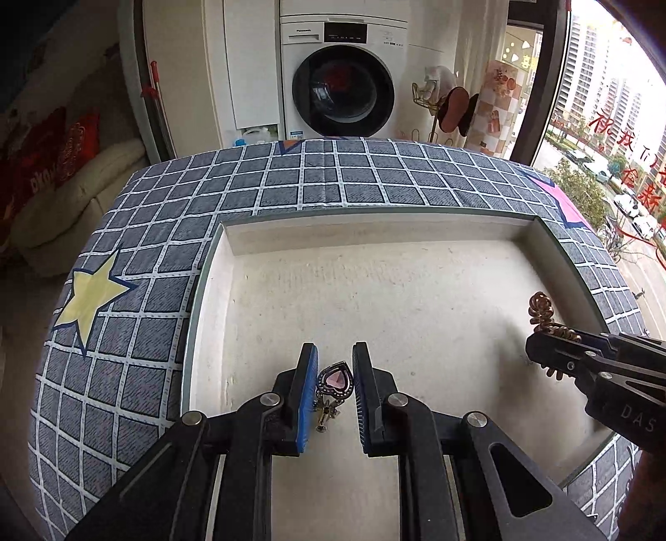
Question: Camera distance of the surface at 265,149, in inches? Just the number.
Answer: 12.5

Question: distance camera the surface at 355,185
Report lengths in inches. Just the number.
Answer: 10.2

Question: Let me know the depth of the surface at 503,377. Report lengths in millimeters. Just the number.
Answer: 133

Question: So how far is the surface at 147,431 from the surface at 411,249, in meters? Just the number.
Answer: 0.234

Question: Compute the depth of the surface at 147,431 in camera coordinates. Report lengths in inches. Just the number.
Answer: 4.3

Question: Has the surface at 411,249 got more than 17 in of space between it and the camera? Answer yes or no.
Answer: no

